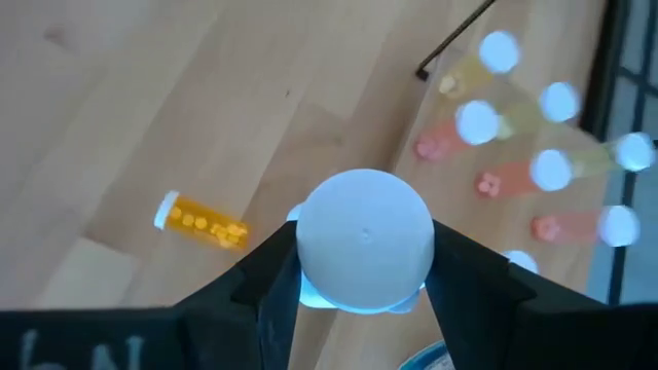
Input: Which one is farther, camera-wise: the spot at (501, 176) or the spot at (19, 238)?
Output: The spot at (501, 176).
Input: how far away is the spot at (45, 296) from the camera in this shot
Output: 20.9 cm.
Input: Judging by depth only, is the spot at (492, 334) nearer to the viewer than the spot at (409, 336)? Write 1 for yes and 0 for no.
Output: 1
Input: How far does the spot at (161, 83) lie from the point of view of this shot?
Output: 25.5 cm.
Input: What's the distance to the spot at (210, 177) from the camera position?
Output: 25.2 cm.
